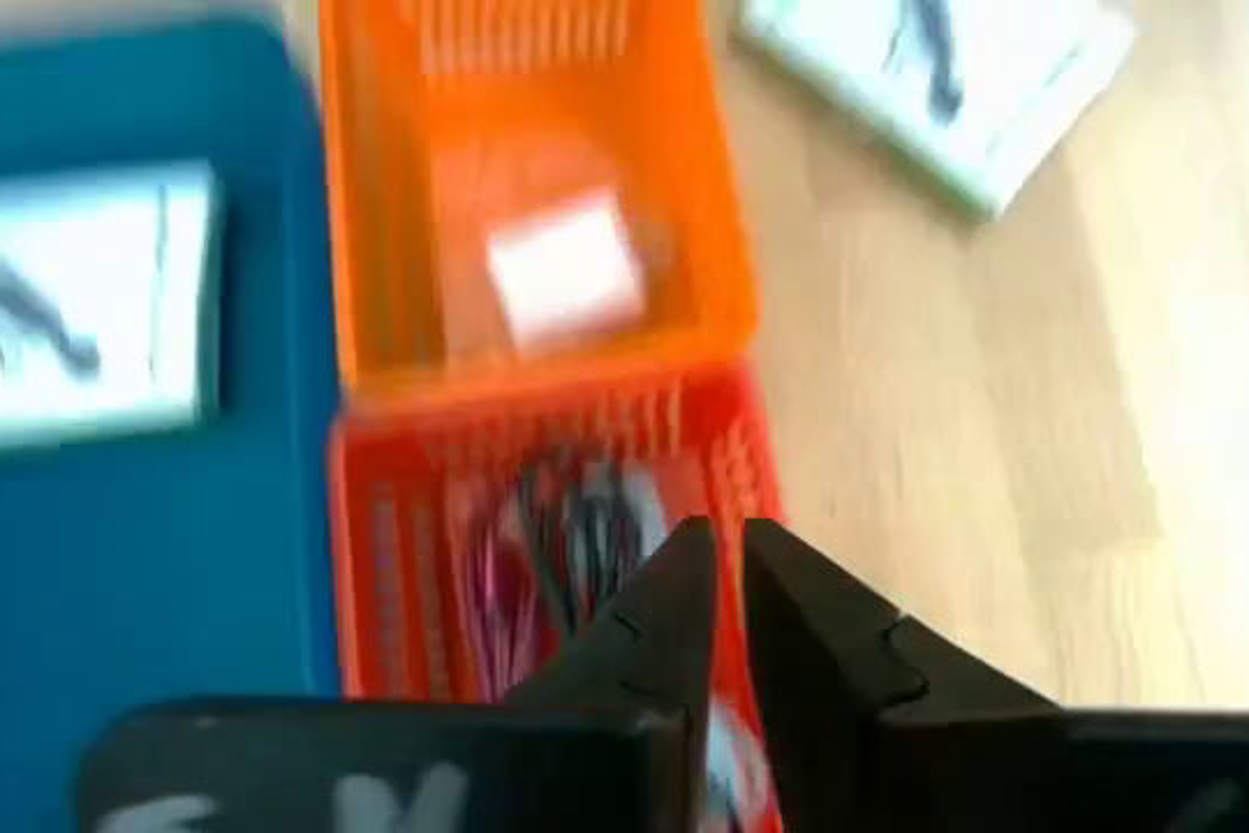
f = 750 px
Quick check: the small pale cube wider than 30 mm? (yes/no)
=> yes
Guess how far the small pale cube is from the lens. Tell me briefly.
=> Estimated at 230 mm.
